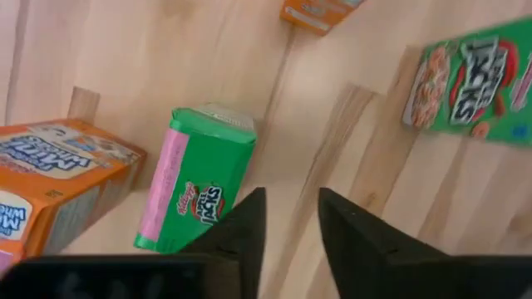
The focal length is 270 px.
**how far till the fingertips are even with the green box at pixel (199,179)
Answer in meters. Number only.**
0.014

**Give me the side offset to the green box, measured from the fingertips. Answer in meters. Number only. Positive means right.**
-0.041

